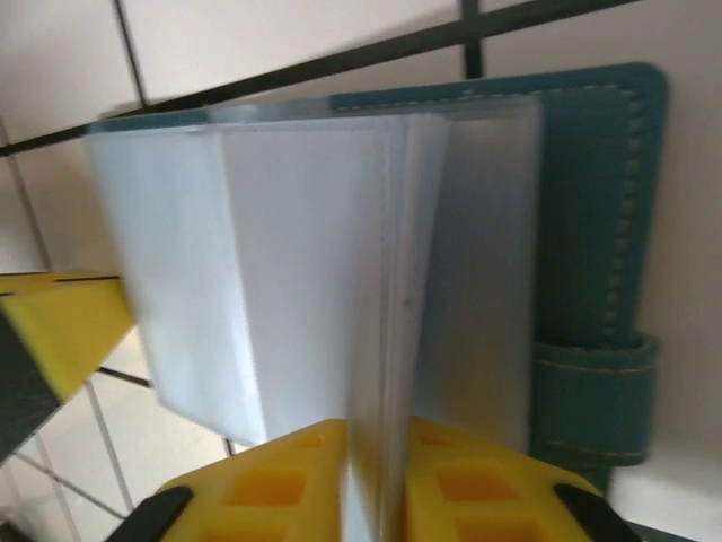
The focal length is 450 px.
Q: So which is further, point [187, 479] or point [364, 199]?
A: Point [364, 199].
Q: Estimate the camera's range to point [187, 352]. Measure in centimetres.
A: Approx. 14.5 cm.
Q: How far into the scene is point [557, 176], counting from the camera? Measure in centimetres.
A: Approx. 7.7 cm.
Q: How far is point [314, 443] from me, looking through this camera? Measure in centimetres.
A: Approx. 7.8 cm.
Q: How far away from the viewer does point [219, 28] sit? Measure in centimetres.
A: Approx. 10.8 cm.
Q: camera to point [213, 355] distance pls
Measure in centimetres.
A: Approx. 13.6 cm.
Q: From point [314, 443], how far is point [219, 28]? Measure in centimetres.
A: Approx. 9.8 cm.
